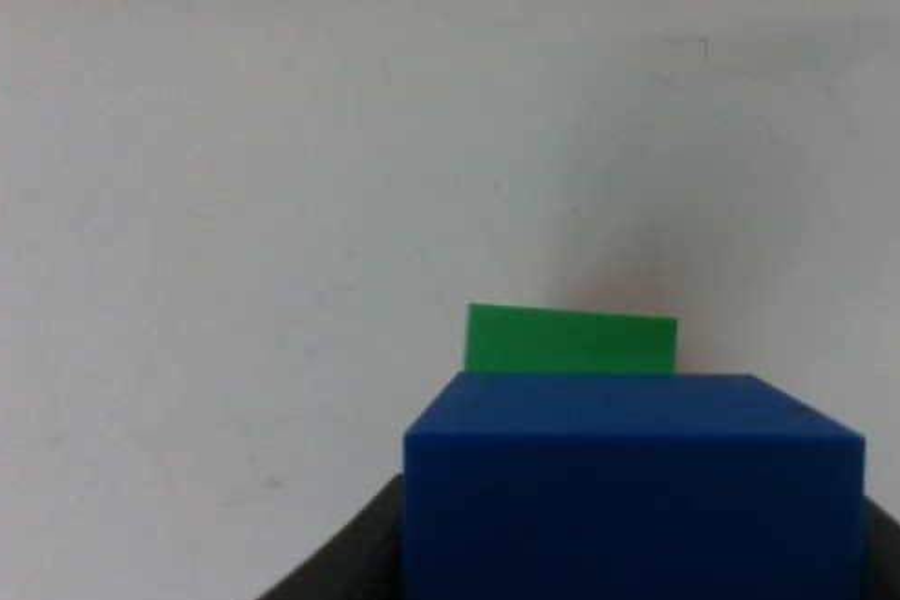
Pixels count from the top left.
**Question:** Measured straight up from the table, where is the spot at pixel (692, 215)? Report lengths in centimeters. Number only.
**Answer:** 0.0

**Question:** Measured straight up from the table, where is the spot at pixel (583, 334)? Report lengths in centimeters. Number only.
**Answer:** 9.1

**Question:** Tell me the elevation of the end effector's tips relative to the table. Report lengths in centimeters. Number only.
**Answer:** 16.4

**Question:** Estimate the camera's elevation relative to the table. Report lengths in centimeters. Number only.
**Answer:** 28.6

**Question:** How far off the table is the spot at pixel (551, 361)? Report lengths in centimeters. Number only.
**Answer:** 9.3

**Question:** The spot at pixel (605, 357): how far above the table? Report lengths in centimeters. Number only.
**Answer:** 9.2

